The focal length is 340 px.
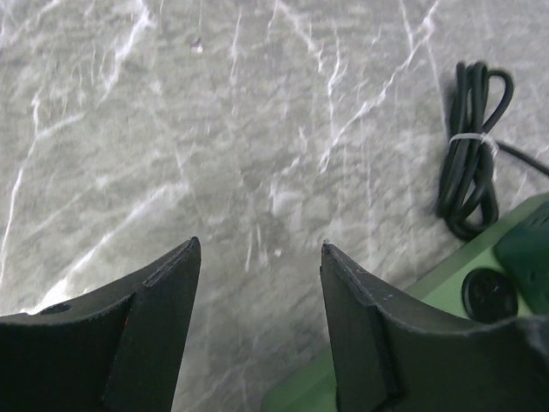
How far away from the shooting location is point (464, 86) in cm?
27.5

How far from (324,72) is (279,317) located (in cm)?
19.1

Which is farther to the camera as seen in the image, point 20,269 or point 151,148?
point 151,148

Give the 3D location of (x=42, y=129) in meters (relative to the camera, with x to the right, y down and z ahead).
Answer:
(-0.135, -0.044, 0.197)

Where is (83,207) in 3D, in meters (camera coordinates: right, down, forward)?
(-0.107, 0.001, 0.189)

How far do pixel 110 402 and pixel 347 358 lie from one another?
0.209ft

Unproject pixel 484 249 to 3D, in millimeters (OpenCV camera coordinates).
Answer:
(125, 26, 201)

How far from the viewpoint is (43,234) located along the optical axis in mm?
179

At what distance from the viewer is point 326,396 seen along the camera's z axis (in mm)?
160

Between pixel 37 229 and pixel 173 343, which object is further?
pixel 37 229

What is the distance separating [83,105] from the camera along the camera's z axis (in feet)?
0.684

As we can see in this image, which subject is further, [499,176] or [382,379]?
[499,176]

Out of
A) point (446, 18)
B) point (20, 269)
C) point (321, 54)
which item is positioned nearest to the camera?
point (20, 269)

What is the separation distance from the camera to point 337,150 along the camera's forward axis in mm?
250

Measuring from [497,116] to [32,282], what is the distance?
0.347m

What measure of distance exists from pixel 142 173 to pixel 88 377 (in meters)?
0.158

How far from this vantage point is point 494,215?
0.816 feet

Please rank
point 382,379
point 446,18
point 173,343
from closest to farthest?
point 382,379 → point 173,343 → point 446,18

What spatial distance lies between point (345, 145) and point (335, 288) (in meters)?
0.156

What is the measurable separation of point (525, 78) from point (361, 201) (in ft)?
0.842

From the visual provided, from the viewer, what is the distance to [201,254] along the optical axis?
0.650 feet

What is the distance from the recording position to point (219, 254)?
0.201 metres

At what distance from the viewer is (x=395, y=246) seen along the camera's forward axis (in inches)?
9.30
